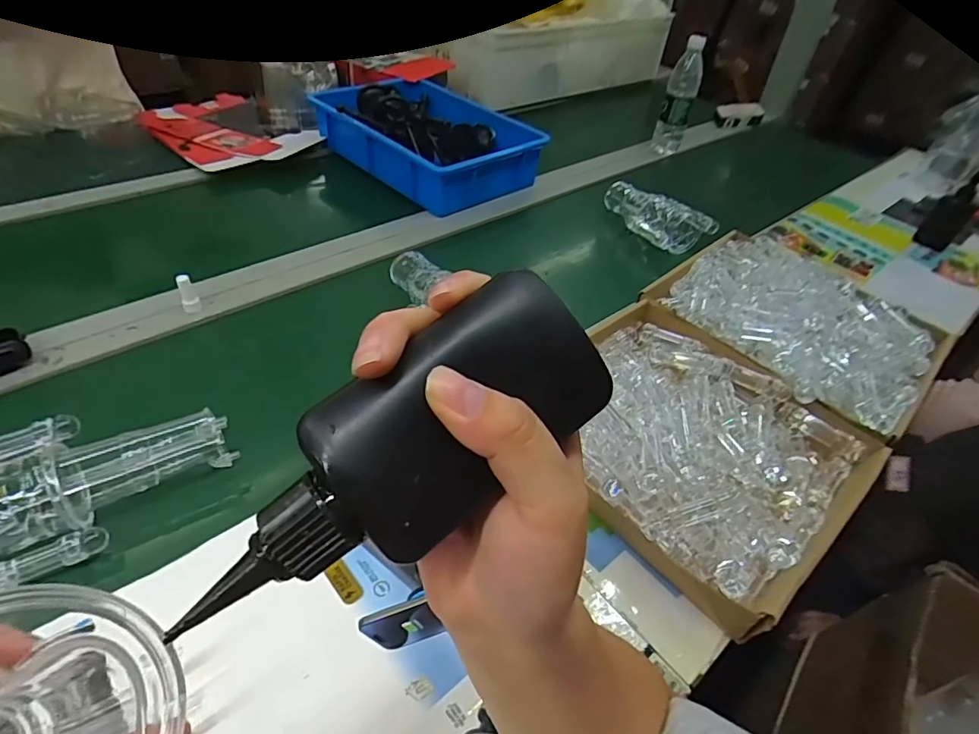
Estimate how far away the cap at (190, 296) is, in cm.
66.6
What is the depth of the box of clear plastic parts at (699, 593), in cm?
55.1
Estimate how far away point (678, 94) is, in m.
1.180
